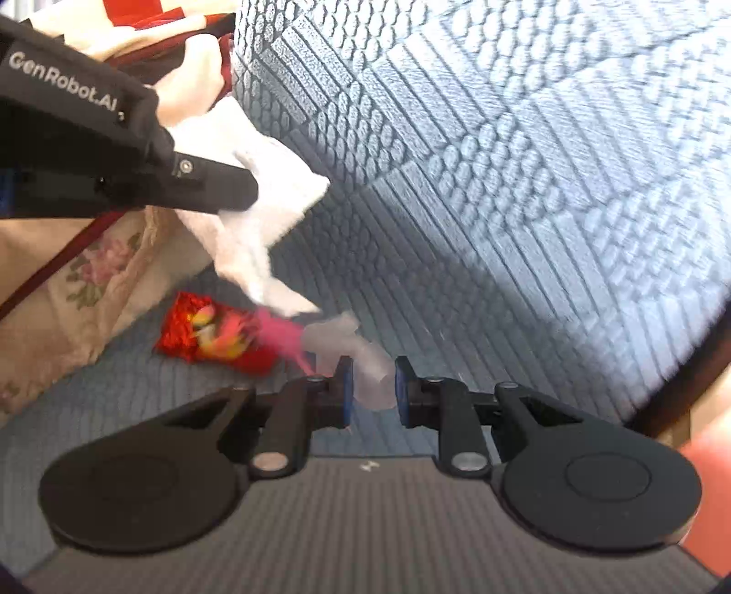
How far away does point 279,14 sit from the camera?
0.541 ft

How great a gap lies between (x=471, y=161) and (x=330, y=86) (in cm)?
9.8

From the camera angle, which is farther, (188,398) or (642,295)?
(188,398)

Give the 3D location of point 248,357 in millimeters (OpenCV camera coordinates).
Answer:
(-82, 50, 214)

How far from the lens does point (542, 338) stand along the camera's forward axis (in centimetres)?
18.7

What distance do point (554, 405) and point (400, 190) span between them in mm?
154

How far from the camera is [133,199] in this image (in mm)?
101

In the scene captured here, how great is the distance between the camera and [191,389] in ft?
0.649

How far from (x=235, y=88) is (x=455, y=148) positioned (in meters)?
0.170

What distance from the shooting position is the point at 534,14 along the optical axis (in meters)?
0.105

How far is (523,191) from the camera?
0.512ft

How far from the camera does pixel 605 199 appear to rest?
131mm

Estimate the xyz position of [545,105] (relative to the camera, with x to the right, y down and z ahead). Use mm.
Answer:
(81, -83, 127)

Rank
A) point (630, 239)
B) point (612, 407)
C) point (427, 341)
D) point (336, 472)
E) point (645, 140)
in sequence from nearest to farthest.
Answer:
1. point (336, 472)
2. point (645, 140)
3. point (630, 239)
4. point (612, 407)
5. point (427, 341)

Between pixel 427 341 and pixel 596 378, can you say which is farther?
pixel 427 341

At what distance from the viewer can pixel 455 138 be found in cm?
16.2

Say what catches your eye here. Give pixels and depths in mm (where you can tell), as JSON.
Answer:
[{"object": "floral cream fabric", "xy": [92, 274], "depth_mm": 189}, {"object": "blue textured seat", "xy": [113, 393], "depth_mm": 181}, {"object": "crumpled translucent plastic scrap", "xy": [352, 352]}, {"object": "cushion", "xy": [502, 159], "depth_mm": 154}]

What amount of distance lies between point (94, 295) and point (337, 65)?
0.769ft
